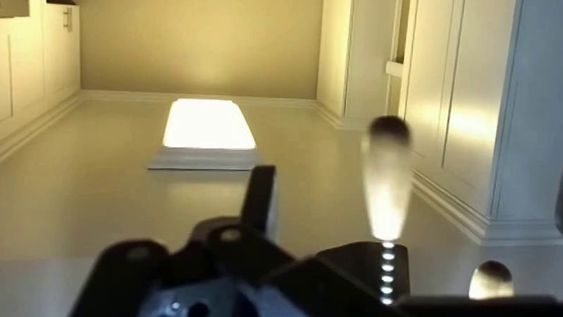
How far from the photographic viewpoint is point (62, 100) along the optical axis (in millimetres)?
3296

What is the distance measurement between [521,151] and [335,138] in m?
1.506

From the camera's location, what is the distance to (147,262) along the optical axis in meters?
0.109

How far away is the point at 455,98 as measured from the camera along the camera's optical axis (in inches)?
75.43

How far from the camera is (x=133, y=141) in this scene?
8.940 ft

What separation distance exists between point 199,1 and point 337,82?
45.35 inches

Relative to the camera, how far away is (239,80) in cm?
386.3

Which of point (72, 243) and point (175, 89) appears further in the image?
point (175, 89)

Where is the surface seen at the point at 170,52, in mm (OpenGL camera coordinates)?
(-784, 763, -3755)

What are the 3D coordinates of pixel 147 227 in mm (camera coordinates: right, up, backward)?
(-424, -219, -1709)

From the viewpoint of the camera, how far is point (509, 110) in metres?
1.624

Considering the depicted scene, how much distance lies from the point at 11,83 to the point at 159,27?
1421 millimetres

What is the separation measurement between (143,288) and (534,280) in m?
1.607

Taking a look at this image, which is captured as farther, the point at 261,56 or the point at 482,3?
the point at 261,56

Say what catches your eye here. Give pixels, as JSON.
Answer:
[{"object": "pull-chain knob", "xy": [387, 185]}]

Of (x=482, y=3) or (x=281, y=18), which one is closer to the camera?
(x=482, y=3)

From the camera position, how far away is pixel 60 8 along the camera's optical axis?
10.452 ft

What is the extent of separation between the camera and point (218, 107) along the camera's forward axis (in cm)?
336.3
